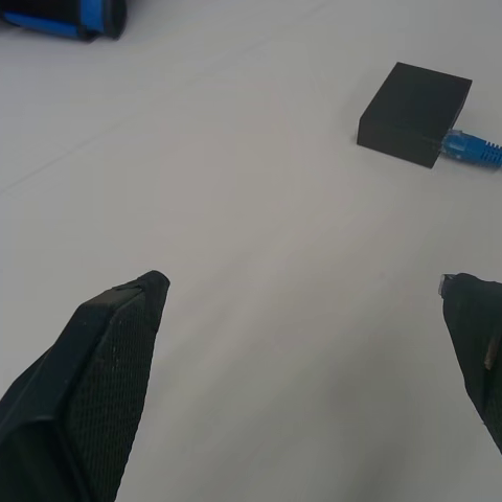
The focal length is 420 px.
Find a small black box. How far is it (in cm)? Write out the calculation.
Position in the image: (413, 110)
Opposite edges: (373, 98), (453, 125)
Apparent span = √((453 − 373)² + (125 − 98)²) = 84 px
Physical span ≈ 4.4 cm
Distance = focal length × physical span / apparent span = 420 × 4.4 / 84 = 22.0 cm
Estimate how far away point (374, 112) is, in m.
0.22
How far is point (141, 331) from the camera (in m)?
0.09
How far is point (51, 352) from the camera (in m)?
0.06
